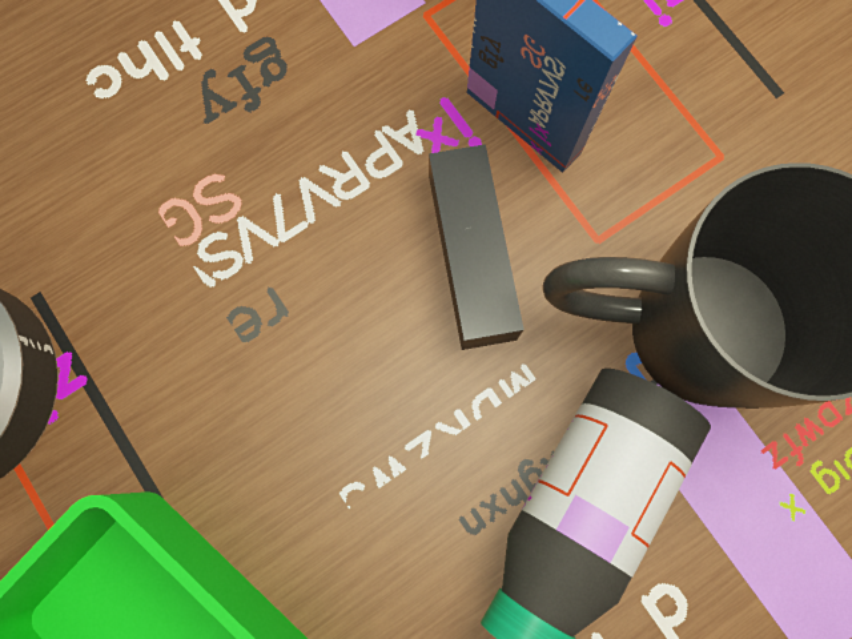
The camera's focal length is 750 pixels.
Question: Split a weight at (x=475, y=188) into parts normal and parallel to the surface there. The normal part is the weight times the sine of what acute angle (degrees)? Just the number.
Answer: 90

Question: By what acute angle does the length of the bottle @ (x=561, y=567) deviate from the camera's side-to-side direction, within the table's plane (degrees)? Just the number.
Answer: 59

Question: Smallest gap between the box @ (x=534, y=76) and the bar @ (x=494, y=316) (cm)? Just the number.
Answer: 2

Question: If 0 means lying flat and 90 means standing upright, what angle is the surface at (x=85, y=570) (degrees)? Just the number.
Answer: 0

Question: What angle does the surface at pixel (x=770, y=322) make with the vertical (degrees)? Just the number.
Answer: 90

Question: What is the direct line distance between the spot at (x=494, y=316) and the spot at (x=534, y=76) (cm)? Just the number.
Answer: 9

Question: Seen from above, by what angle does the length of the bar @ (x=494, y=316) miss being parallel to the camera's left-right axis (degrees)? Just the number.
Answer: 80

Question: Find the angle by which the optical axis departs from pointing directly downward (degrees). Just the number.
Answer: 12

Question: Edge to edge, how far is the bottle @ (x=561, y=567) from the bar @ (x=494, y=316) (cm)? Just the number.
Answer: 3

